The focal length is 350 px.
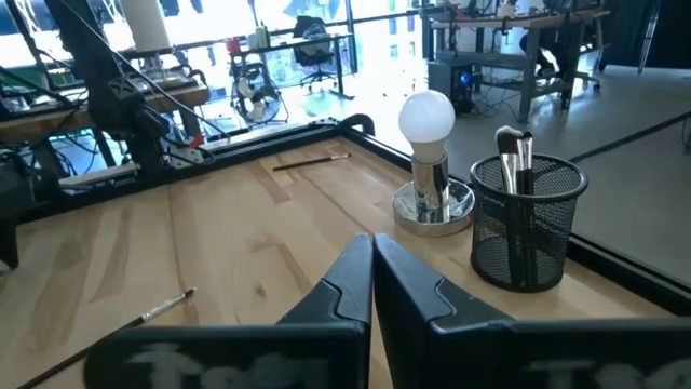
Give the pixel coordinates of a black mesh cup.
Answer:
[528, 220]

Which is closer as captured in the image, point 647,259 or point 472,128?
point 647,259

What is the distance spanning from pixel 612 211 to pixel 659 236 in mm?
238

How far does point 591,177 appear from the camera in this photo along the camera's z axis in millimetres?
2143

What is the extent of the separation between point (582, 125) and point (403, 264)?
3481mm

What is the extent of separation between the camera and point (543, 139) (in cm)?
271.2

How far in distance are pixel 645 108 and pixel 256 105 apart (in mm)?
3727

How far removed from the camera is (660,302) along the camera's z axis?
0.283 meters

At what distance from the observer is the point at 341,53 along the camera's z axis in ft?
15.339

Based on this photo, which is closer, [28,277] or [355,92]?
[28,277]

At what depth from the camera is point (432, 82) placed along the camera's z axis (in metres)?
3.557

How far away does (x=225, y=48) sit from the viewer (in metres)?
3.698

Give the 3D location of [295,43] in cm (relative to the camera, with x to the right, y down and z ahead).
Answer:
(-55.8, -171.5, 405.8)

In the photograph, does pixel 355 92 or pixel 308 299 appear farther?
pixel 355 92

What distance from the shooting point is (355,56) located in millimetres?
4650

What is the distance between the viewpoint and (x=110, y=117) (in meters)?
0.540

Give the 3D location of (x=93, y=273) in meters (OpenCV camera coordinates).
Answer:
(-0.292, 0.096, 0.406)

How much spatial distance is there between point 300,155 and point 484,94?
3.450 meters
